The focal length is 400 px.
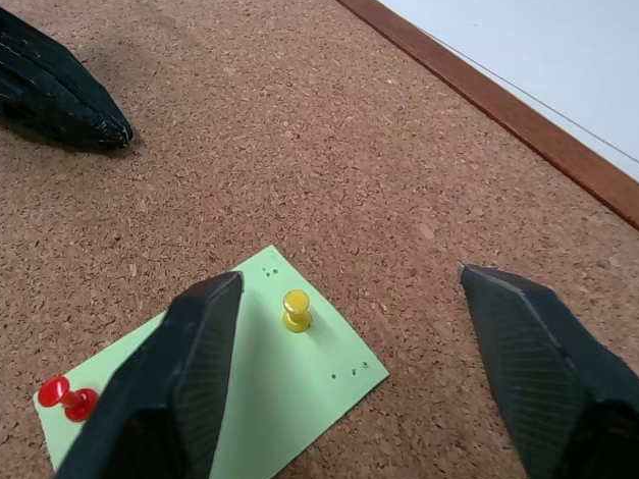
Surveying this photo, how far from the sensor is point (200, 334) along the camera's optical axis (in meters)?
0.069

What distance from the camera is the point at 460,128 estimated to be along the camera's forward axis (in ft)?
0.543

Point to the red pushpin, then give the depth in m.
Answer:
(67, 395), 0.091 m

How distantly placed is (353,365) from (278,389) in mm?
20

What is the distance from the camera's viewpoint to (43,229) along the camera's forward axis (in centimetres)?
13.0

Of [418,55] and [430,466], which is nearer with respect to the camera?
[430,466]

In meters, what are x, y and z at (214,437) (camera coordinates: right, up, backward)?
(-0.020, -0.038, -0.077)

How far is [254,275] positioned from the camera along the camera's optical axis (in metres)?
0.122

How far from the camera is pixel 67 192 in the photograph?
0.140 meters

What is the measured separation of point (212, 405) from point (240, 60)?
6.54 inches

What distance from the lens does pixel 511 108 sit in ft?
0.564

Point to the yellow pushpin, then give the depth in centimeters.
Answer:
(296, 310), 10.3 centimeters

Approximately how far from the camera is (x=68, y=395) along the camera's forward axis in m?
0.091

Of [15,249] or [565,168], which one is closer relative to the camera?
[15,249]

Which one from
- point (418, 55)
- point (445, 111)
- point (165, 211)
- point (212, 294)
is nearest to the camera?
point (212, 294)

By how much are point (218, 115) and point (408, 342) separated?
4.65 inches

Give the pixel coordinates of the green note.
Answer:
(269, 393)

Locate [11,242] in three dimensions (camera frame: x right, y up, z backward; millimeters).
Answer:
(-100, -1, -127)

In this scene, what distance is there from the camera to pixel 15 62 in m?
0.137

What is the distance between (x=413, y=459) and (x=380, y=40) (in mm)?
190
